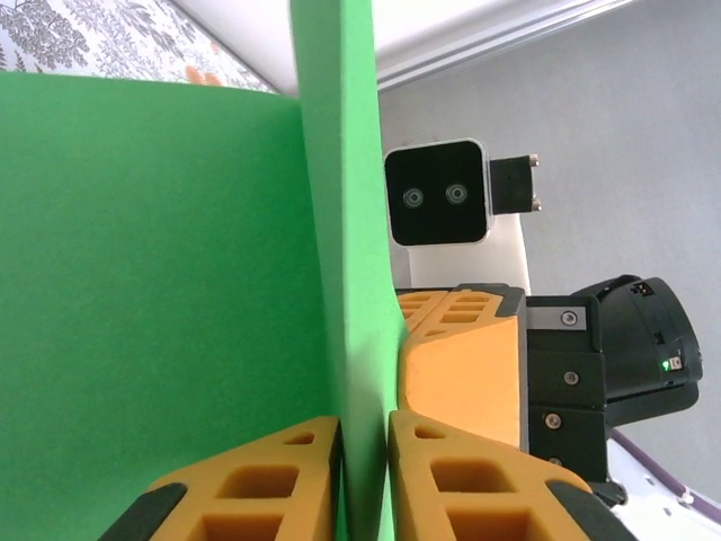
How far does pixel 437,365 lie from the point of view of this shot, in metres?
0.106 m
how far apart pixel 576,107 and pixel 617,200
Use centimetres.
16.8 cm
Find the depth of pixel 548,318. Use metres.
0.175 m
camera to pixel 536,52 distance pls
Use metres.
0.752 m
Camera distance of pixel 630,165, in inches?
27.5 in
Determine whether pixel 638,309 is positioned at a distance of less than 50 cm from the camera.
yep
